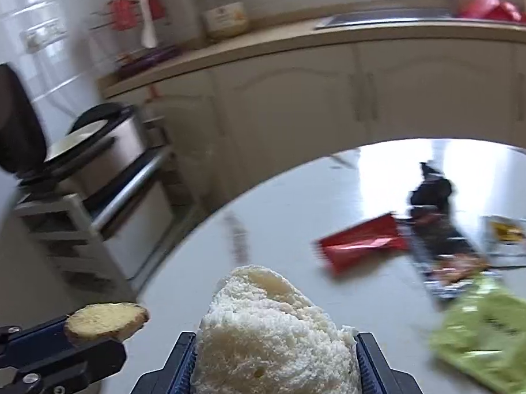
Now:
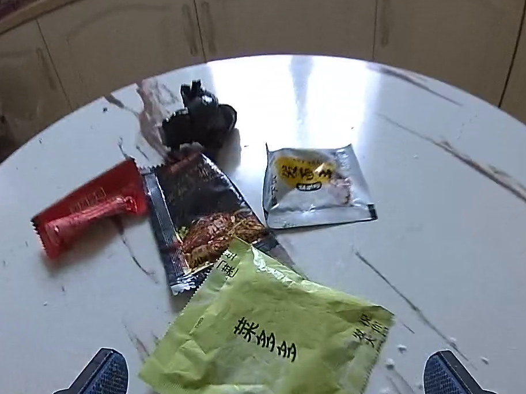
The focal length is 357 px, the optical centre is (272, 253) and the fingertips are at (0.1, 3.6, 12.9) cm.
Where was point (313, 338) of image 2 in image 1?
[525, 326]
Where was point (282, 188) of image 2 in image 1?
[495, 241]
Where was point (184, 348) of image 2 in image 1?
[453, 330]
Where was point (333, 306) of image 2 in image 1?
out of view
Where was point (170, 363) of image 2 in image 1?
[443, 338]
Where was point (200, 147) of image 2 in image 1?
[435, 208]
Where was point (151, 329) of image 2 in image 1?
[424, 320]
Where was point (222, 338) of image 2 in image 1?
[476, 324]
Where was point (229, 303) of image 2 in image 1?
[479, 305]
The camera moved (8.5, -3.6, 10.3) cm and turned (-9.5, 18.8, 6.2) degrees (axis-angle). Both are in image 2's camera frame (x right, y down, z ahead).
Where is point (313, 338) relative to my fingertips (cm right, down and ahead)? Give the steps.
Same point in image 1: (525, 326)
Lens distortion: too large to triangulate
Depth by eye ≈ 14.3 cm
Right of the camera = (x − centre x) × depth / focal length = (313 − 272) × 14.3 / 357 = 1.6 cm
Down from the camera = (y − centre y) × depth / focal length = (338 − 253) × 14.3 / 357 = 3.4 cm
Offset = (right, down, depth) − fingertips = (1.6, 3.4, 14.3) − (0.1, 3.6, 12.9) = (1.5, -0.2, 1.4) cm
If I closed now, would that point be between the fingertips? maybe
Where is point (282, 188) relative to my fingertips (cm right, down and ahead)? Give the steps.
Same point in image 1: (495, 241)
Lens distortion: too large to triangulate
Depth by eye ≈ 19.3 cm
Right of the camera = (x − centre x) × depth / focal length = (282 − 272) × 19.3 / 357 = 0.5 cm
Down from the camera = (y − centre y) × depth / focal length = (188 − 253) × 19.3 / 357 = -3.5 cm
Offset = (right, down, depth) − fingertips = (0.5, -3.5, 19.3) − (0.1, 3.6, 12.9) = (0.4, -7.1, 6.4) cm
If I closed now, would that point be between the fingertips? no
